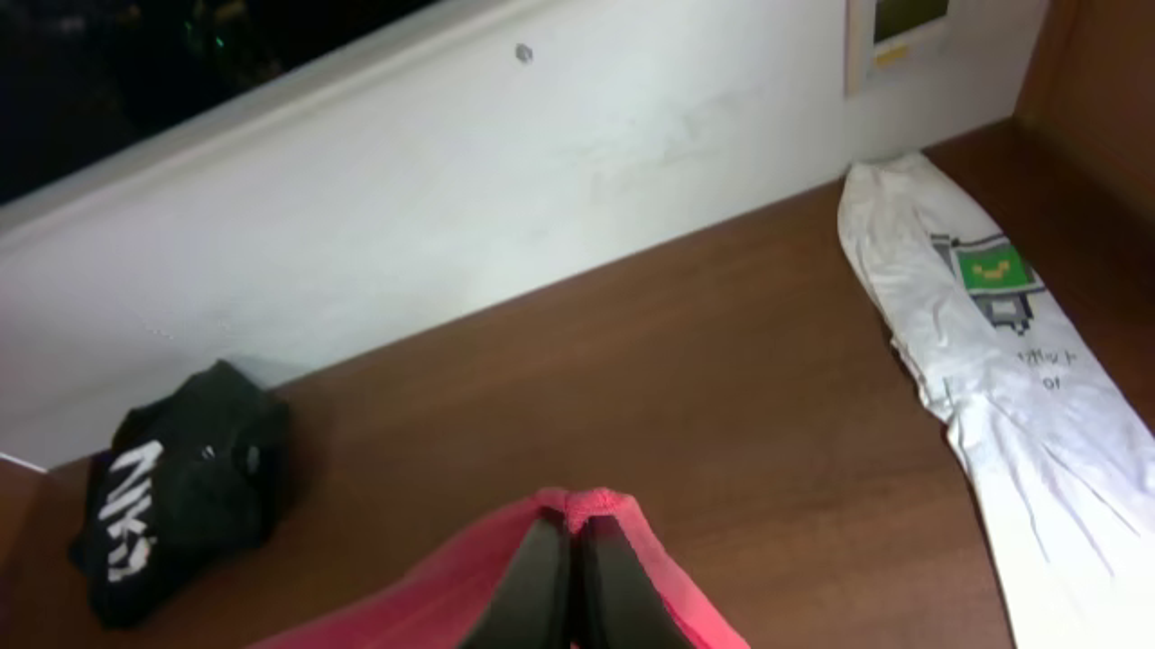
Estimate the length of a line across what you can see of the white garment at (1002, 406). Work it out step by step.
True size ≈ 15.6 cm
Endpoints: (947, 431), (1098, 365)
Size in pixels = √((1098 - 947)² + (431 - 365)²) = 165 px
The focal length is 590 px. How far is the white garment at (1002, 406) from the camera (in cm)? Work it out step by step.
Distance = focal length × true size / size in pixels = 590 × 15.6 / 165 = 55.8 cm
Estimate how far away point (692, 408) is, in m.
0.681
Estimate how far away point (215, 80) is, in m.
0.616
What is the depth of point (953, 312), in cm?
62.6
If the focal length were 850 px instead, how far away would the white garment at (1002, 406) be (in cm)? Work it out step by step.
Distance = focal length × true size / size in pixels = 850 × 15.6 / 165 = 80.4 cm
